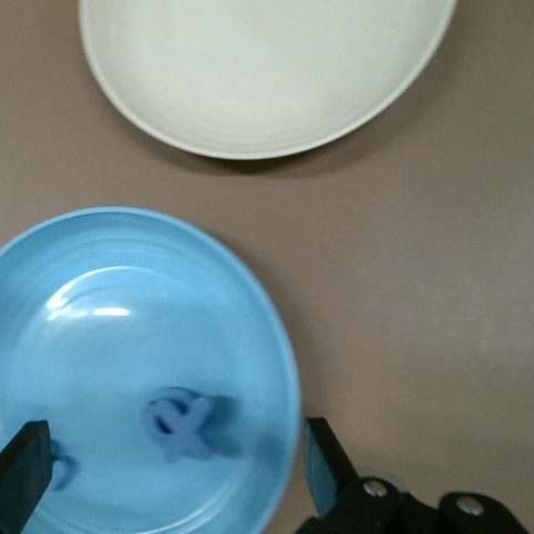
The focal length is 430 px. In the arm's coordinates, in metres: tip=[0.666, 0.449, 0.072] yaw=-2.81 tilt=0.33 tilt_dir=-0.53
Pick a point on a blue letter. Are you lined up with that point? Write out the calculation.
Blue letter: at (181, 426)
Going straight down, the gripper lands at: (209, 398)
Offset right in the picture ≈ -0.015 m
Offset up in the picture ≈ -0.014 m
Picture right, in the arm's axes = (cos(yaw), sin(yaw)) = (cos(-2.81), sin(-2.81)) = (-0.946, -0.326)
Picture up, in the arm's axes = (-sin(yaw), cos(yaw)) = (0.326, -0.946)
Move = offset right × picture right + offset up × picture up = -0.015 × (-0.946, -0.326) + (-0.014) × (0.326, -0.946) = (0.010, 0.018) m
Goal = tip + move = (0.666, 0.449) + (0.010, 0.018) = (0.676, 0.467) m
Distance to move = √(0.010² + 0.018²) = 0.021 m
Lined up (within 0.02 m)? 0.021 ≥ 0.02, so no
